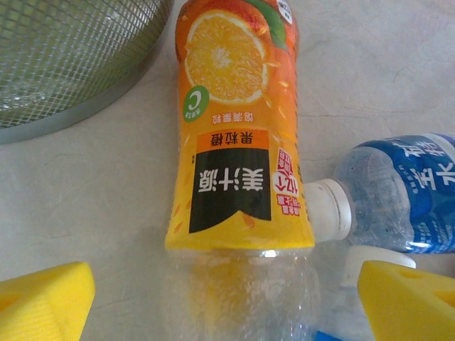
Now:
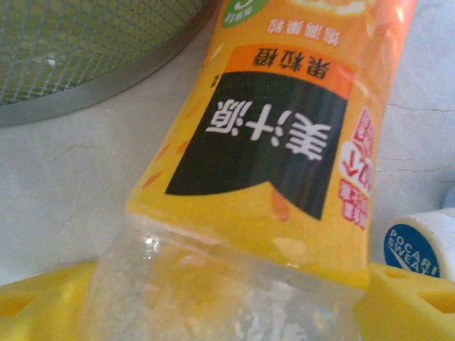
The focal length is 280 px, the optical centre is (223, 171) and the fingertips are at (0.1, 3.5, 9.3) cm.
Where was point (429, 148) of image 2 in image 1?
[325, 143]
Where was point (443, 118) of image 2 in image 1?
[334, 121]
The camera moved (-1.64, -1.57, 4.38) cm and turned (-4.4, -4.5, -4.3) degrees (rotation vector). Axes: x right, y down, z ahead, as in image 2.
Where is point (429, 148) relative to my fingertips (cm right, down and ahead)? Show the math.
Match in image 1: (325, 143)
Lens distortion: small
With the camera's turn undone = (325, 143) rotated by (4.4, 4.5, 4.3) degrees = (355, 129)
Parallax in x = 355 − 429 = -74 px
Pixels from centre = 355 − 223 = 132 px
Depth = (focal length × move right − pixels from centre × move ahead) ÷ parallax = (280 × (-1.64) − 132 × 4.38) ÷ (-74) = (-459.2 − 578.16) ÷ (-74) = -1037.36 ÷ (-74) = 14.0 cm
Right of the camera = (x − centre x) × depth ÷ focal length = (429 − 223) × 14.0 ÷ 280 = 10.3 cm
Down from the camera = (y − centre y) × depth ÷ focal length = (148 − 171) × 14.0 ÷ 280 = -1.1 cm
From the fingertips = (right, down, depth) − fingertips = (10.3, -1.1, 14.0) − (0.1, 3.5, 9.3) = (10.2, -4.6, 4.7) cm
Would the fingertips close on that exact spot? no
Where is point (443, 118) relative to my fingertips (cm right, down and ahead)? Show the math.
Match in image 1: (334, 121)
Lens distortion: small
With the camera's turn undone = (334, 121) rotated by (4.4, 4.5, 4.3) degrees = (367, 106)
Parallax in x = 367 − 443 = -76 px
Pixels from centre = 367 − 223 = 144 px
Depth = (focal length × move right − pixels from centre × move ahead) ÷ parallax = (280 × (-1.64) − 144 × 4.38) ÷ (-76) = (-459.2 − 630.72) ÷ (-76) = -1089.92 ÷ (-76) = 14.3 cm
Right of the camera ≈ 11.4 cm
Down from the camera ≈ -2.7 cm
From the fingertips = (right, down, depth) − fingertips = (11.4, -2.7, 14.3) − (0.1, 3.5, 9.3) = (11.3, -6.2, 5.0) cm
Would the fingertips close on that exact spot? no
